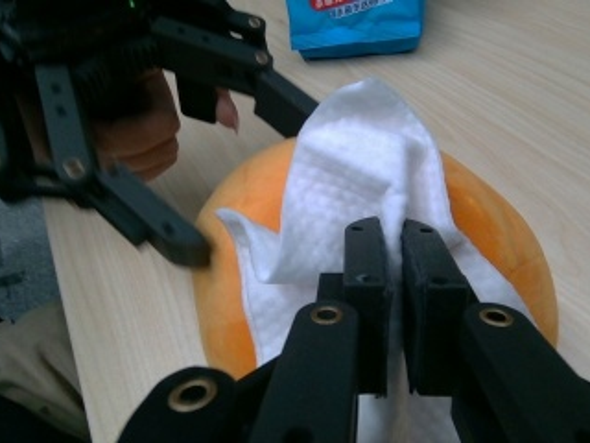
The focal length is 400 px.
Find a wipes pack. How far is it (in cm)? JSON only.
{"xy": [338, 28], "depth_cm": 32.9}
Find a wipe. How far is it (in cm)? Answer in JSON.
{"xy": [365, 170], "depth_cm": 12.1}
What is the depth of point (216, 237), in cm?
12.7
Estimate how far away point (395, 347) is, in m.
0.087
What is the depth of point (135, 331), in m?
0.213
